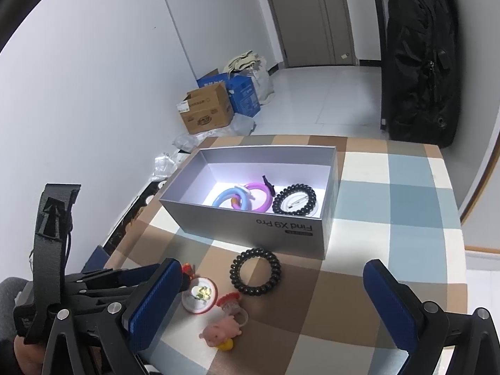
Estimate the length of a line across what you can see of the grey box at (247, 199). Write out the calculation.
Real size: about 11.4 cm
Endpoints: (240, 244), (257, 145)
Size in the image = sqrt((257 - 240)^2 + (244 - 145)^2) = 100 px
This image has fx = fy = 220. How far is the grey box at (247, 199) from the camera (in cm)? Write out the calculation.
Depth = focal length * real size / size in the image = 220 * 11.4 / 100 = 25.1 cm
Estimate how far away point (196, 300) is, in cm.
19.1
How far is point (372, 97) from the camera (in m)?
1.334
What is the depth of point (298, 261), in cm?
20.2
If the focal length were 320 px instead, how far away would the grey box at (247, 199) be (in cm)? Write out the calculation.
Depth = focal length * real size / size in the image = 320 * 11.4 / 100 = 36.5 cm
